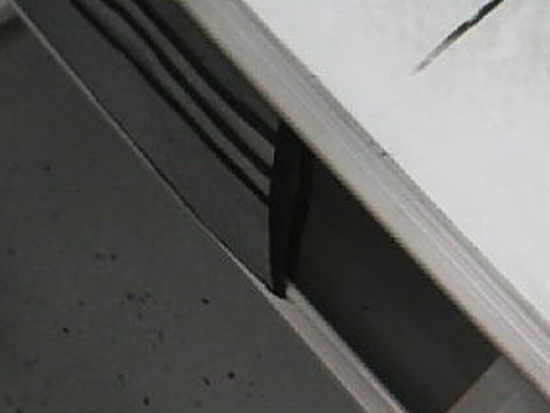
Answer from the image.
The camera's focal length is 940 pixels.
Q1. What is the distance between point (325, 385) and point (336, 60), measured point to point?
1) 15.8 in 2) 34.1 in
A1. 2

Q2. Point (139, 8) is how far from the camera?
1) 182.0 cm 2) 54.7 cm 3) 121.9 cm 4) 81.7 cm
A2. 2

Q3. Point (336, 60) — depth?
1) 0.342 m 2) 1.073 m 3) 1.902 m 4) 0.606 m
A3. 1

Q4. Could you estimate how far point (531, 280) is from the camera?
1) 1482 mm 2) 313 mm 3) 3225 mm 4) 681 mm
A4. 2

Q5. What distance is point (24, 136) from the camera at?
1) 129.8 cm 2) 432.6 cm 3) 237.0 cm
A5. 1

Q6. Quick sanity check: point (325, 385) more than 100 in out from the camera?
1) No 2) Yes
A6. 1

